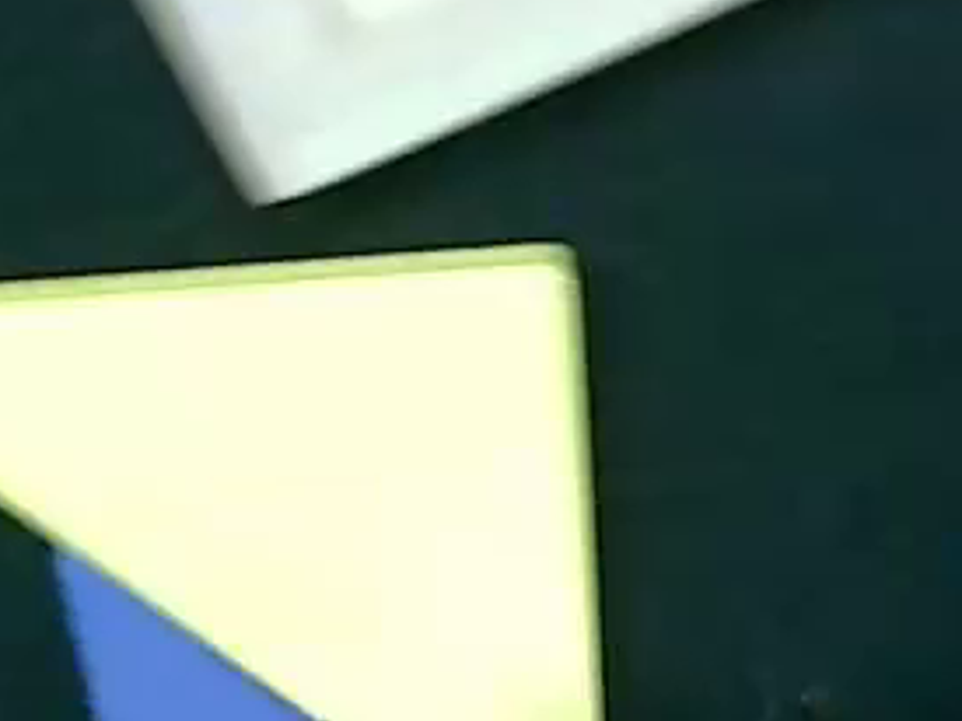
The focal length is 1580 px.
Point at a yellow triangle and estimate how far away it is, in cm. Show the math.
Location: (327, 456)
Edges: (183, 626), (437, 257)
Size in pixels = sqrt((437 - 183)**2 + (626 - 257)**2) = 448 px
Physical size ~ 4.4 cm
Distance = focal length * physical size / size in pixels = 1580 * 4.4 / 448 = 15.5 cm
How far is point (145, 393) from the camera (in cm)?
14.3
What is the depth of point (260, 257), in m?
0.141
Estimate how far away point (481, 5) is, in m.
0.130
